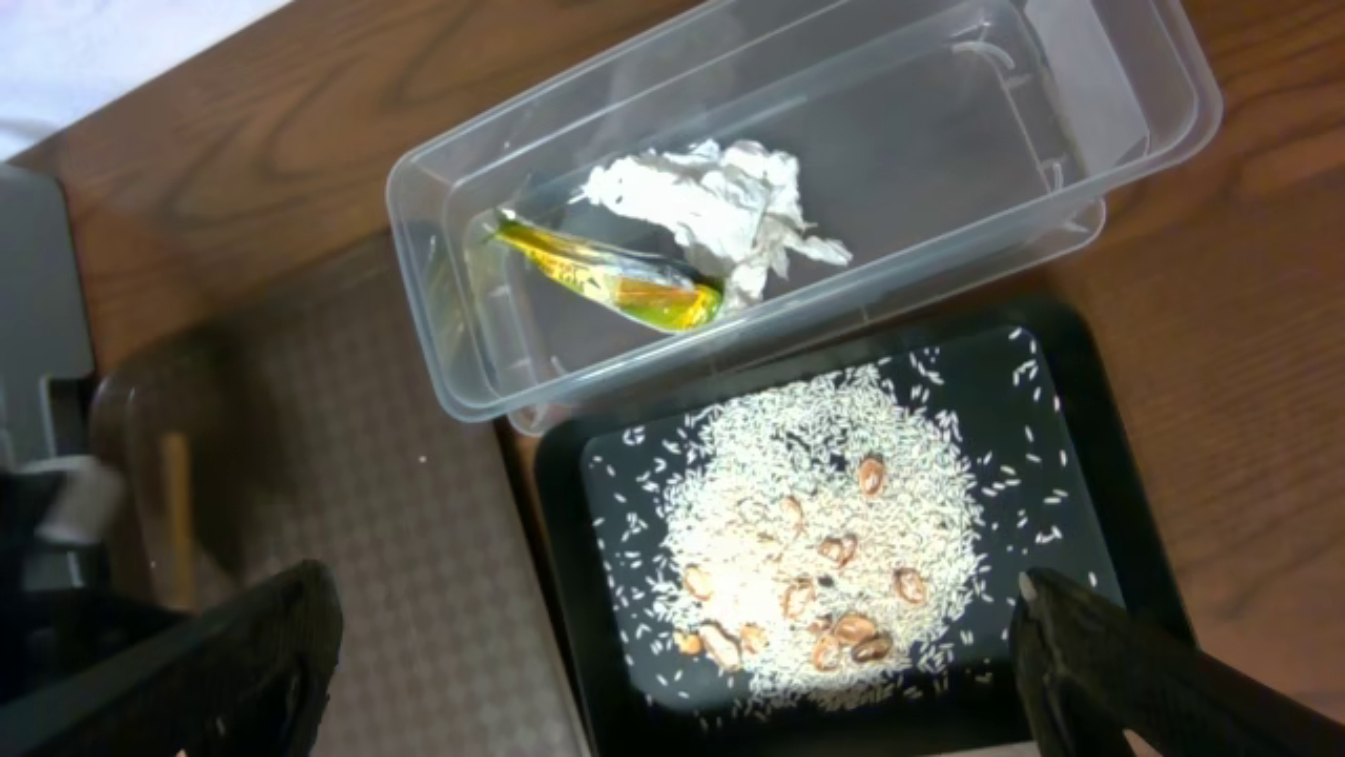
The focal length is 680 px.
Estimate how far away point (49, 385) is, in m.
0.458
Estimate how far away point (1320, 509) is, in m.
0.300
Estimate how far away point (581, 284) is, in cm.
37.8
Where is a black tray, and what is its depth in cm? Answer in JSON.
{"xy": [969, 718], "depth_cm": 32.7}
